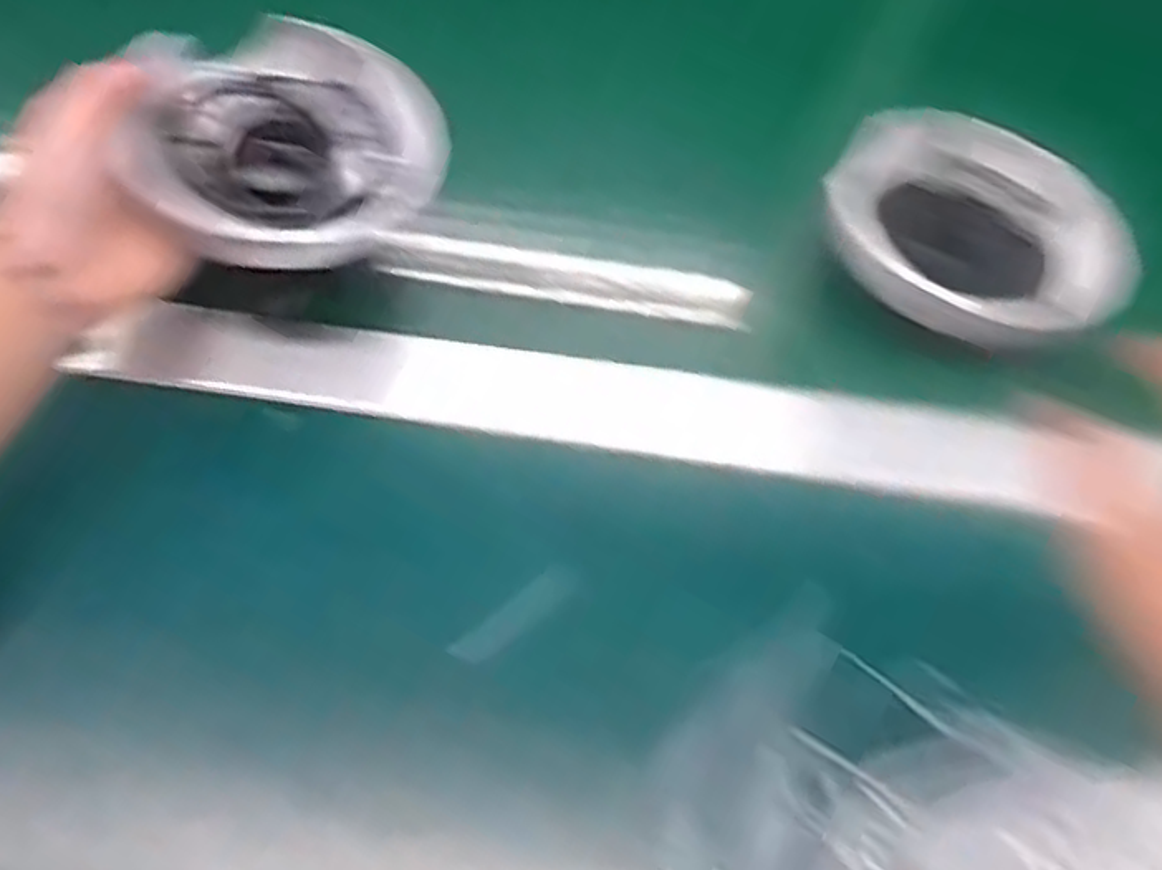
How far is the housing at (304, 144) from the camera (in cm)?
42.6
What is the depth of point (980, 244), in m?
0.453
